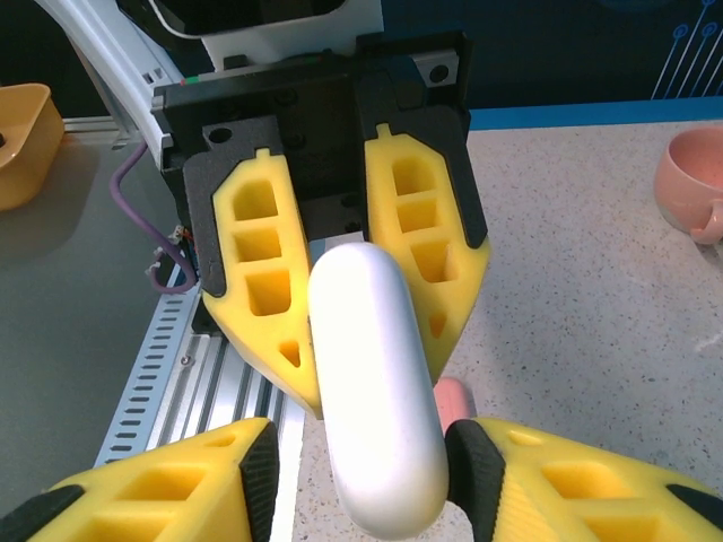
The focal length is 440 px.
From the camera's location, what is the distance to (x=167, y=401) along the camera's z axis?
1.291 ft

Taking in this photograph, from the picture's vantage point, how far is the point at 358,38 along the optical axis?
0.130 m

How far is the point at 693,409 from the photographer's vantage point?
35.5cm

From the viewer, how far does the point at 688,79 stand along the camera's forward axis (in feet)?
2.128

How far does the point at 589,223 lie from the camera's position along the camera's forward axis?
0.499 metres

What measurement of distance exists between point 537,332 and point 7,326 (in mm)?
540

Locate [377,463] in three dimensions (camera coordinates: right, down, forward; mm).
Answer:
(3, 32, 75)

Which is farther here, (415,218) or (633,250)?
(633,250)

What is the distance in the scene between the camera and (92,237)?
1.776ft

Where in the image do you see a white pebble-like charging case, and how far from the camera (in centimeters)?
(373, 395), 7.9 centimeters

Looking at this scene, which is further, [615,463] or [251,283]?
[251,283]

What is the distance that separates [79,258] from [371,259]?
1.793ft

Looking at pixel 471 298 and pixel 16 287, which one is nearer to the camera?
pixel 471 298

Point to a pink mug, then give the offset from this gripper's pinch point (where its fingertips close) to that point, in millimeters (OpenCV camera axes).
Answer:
[691, 186], offset (315, -120, 329)

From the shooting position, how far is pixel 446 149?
0.367ft

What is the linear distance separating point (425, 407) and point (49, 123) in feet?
2.554

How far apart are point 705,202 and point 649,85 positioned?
0.338 metres

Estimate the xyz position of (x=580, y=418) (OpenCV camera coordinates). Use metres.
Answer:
(0.177, 0.116, 0.357)

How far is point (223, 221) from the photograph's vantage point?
0.106 m

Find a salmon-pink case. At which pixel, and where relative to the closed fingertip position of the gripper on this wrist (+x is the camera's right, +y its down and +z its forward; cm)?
(453,400), offset (7.1, 6.5, 26.0)
